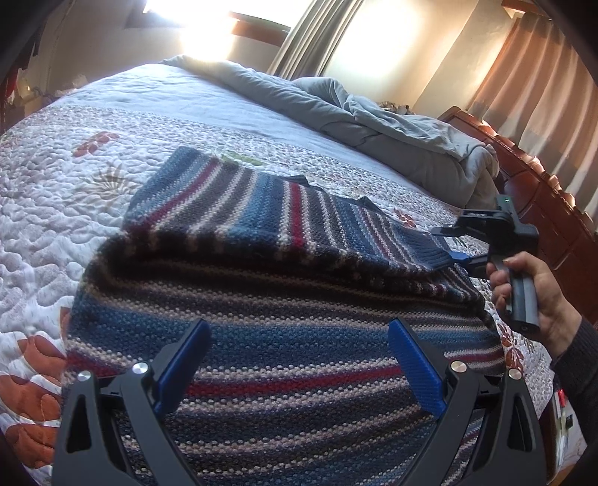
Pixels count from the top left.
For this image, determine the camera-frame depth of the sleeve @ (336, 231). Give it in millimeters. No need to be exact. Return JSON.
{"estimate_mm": 249}

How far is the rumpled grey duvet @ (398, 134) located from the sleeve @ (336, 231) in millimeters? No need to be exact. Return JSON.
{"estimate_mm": 684}

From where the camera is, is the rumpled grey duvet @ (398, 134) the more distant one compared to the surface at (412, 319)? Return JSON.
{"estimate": true}

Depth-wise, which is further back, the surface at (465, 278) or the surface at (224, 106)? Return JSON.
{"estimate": "surface at (224, 106)"}

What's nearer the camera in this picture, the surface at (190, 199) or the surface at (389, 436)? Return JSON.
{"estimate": "surface at (389, 436)"}

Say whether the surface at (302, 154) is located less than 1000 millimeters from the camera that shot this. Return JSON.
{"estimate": true}

